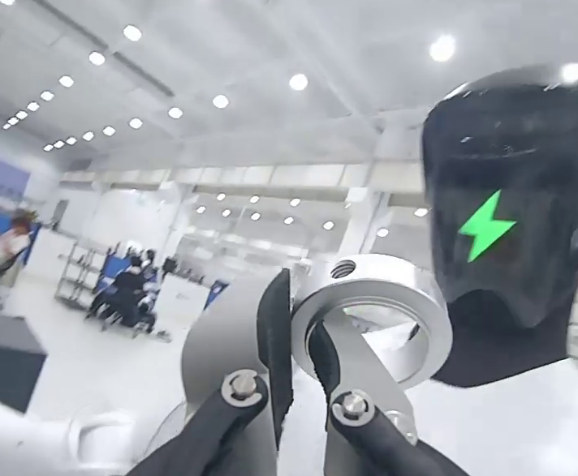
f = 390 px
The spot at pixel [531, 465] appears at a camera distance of 24 centimetres.
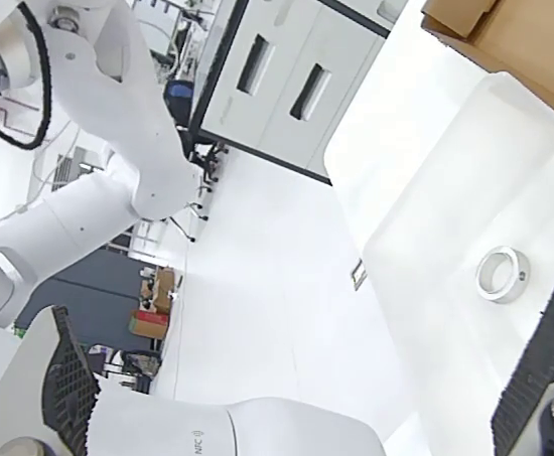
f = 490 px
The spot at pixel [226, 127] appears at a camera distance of 108 centimetres.
